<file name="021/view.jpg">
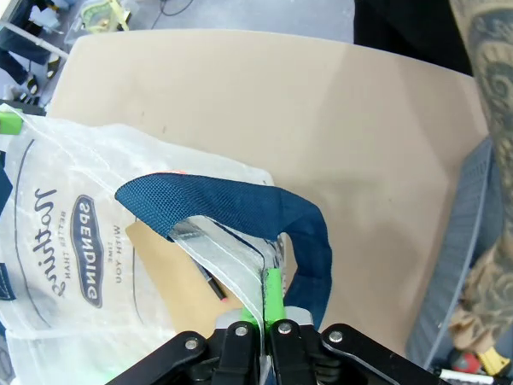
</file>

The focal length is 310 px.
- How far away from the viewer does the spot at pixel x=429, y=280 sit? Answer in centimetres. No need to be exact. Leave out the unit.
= 30
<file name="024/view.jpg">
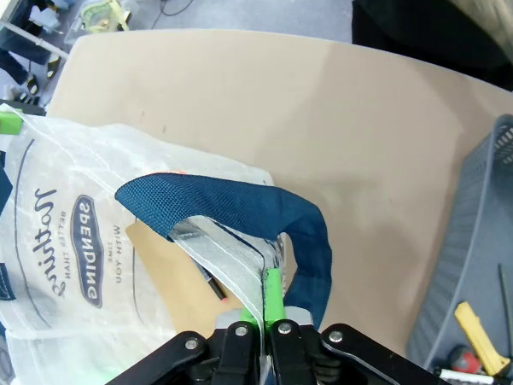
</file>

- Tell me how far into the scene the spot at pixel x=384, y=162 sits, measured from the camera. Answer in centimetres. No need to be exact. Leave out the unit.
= 34
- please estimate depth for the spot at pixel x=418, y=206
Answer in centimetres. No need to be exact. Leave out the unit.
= 32
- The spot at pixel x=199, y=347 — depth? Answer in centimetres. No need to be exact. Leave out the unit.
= 9
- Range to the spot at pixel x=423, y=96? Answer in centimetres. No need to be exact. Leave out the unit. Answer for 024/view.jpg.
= 33
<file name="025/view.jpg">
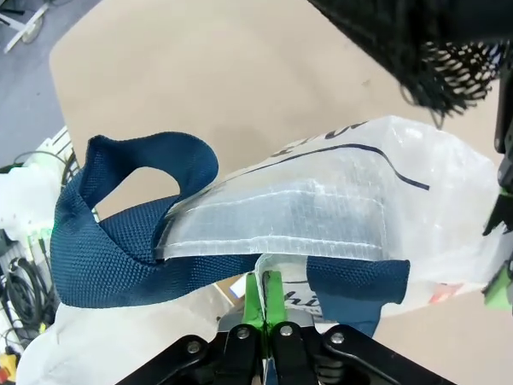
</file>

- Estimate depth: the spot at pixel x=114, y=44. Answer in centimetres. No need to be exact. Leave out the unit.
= 44
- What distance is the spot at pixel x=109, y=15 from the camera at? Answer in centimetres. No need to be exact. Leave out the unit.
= 45
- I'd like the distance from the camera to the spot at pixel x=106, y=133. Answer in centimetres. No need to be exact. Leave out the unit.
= 44
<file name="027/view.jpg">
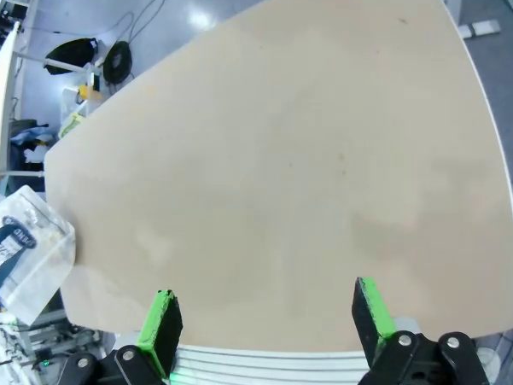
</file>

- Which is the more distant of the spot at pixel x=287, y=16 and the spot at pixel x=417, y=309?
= spot at pixel x=287, y=16
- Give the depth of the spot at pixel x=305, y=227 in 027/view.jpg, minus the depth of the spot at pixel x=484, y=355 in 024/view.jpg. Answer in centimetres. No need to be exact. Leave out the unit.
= 18
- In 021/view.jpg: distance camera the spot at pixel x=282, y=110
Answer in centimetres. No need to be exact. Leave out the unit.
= 39
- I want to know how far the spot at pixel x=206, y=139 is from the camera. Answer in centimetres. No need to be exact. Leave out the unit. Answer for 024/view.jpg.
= 41
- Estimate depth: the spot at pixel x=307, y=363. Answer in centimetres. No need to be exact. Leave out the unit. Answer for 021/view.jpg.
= 8
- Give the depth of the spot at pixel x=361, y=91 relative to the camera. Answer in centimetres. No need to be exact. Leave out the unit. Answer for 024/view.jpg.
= 36
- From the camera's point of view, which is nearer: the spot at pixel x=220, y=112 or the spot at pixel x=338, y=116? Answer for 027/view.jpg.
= spot at pixel x=338, y=116
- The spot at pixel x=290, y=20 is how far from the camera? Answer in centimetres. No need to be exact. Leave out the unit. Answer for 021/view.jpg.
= 136
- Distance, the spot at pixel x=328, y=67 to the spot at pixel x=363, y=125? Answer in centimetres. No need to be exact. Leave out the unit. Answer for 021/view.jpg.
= 9
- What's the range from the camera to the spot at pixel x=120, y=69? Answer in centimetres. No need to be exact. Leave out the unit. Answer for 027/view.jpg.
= 217
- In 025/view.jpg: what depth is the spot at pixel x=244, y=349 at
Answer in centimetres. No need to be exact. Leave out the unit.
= 9
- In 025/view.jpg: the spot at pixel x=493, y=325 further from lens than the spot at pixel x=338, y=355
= Yes.
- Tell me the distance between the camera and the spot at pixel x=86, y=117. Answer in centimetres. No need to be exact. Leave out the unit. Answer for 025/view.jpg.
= 45
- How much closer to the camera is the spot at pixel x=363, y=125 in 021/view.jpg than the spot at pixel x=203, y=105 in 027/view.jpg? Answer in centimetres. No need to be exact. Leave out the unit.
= 16
